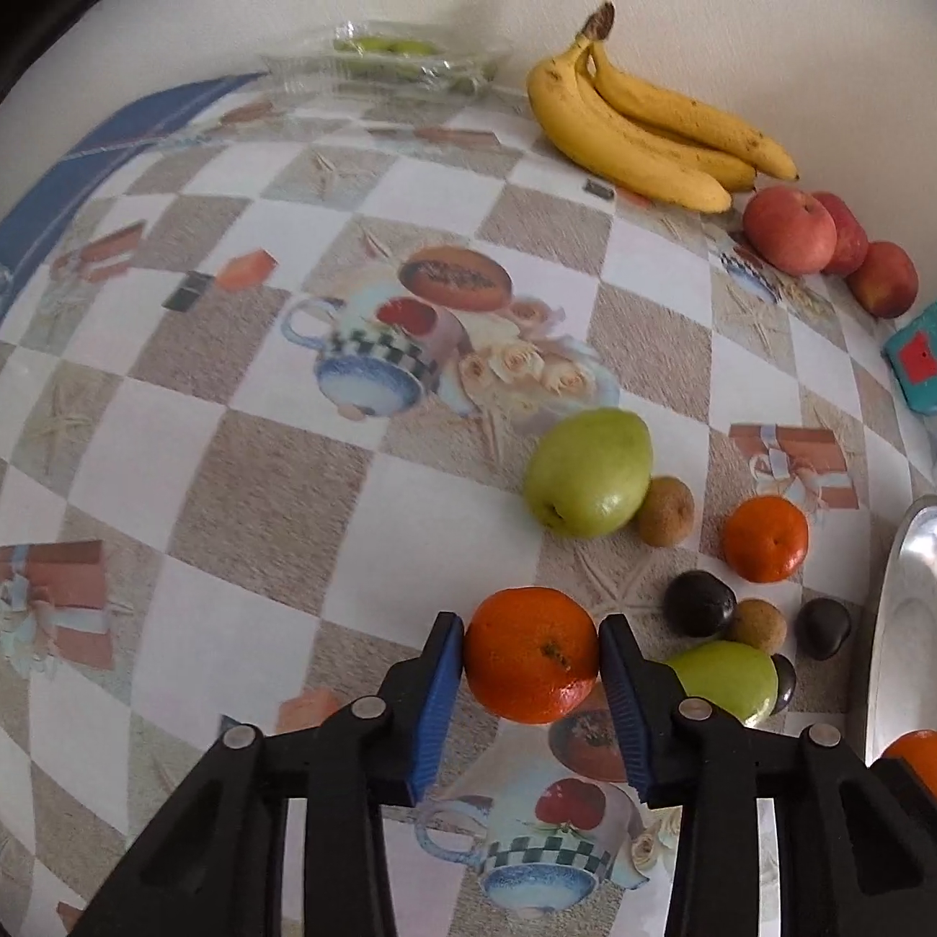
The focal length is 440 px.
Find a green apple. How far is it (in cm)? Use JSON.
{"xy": [588, 473], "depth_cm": 13.2}
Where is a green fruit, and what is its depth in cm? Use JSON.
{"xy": [732, 675], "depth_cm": 12.5}
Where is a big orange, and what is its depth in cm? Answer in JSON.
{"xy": [532, 642], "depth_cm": 11.2}
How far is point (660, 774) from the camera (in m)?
0.07
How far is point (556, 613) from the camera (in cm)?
11.8
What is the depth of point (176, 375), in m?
0.14
